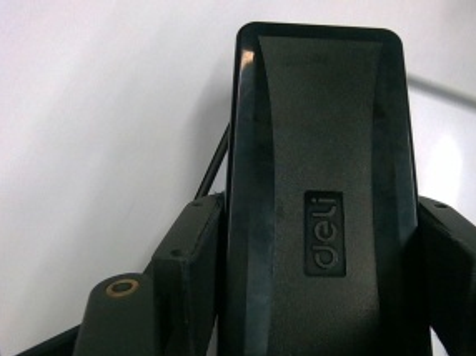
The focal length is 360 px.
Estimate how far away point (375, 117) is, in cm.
9.0
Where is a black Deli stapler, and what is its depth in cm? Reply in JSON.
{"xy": [322, 217], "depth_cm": 8.2}
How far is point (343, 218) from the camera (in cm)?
8.2
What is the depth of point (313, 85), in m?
0.092
